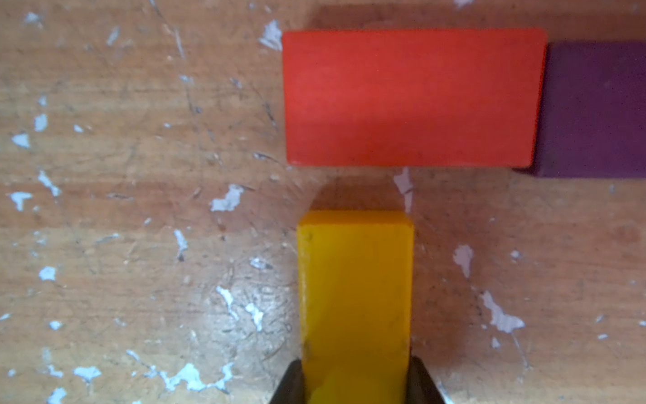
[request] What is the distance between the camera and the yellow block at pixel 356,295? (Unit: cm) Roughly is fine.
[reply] 8 centimeters
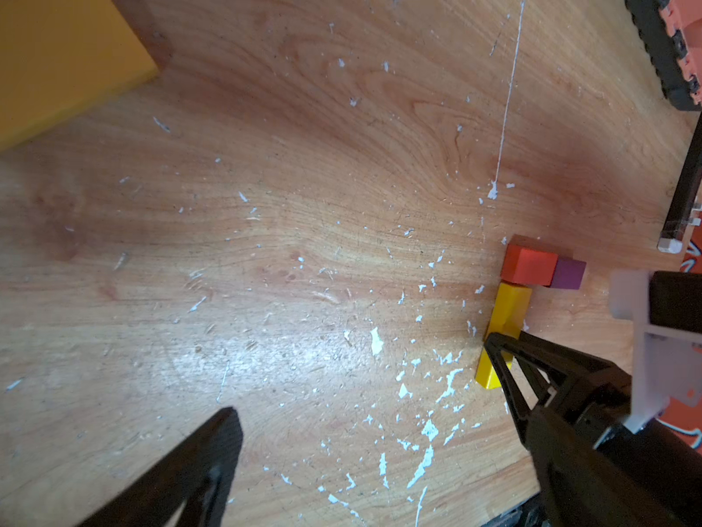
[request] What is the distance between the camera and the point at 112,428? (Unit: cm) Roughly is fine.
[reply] 15 centimeters
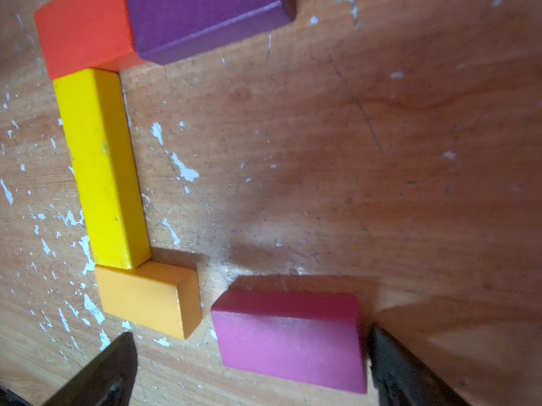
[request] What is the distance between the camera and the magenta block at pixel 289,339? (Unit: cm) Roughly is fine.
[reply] 10 centimeters
